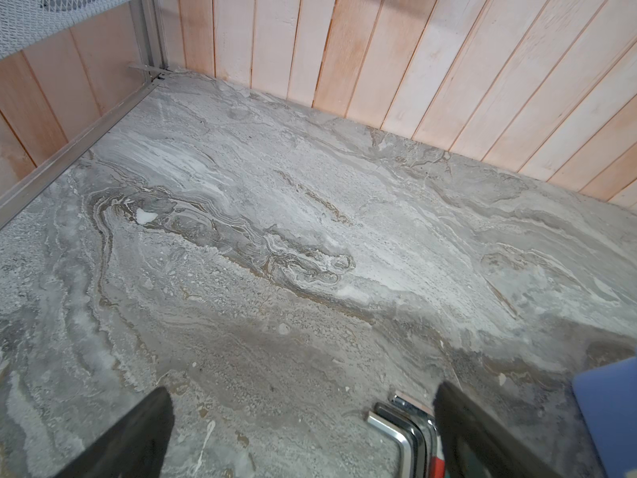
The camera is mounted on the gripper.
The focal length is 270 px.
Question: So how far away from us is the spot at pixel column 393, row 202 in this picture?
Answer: Roughly 39 centimeters.

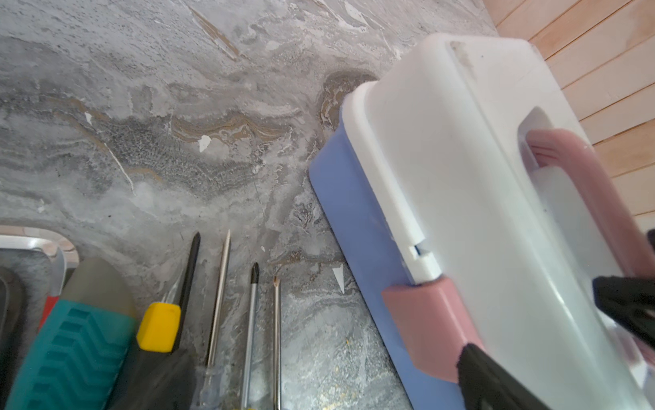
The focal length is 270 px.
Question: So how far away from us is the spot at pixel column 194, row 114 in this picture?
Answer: Roughly 19 centimeters.

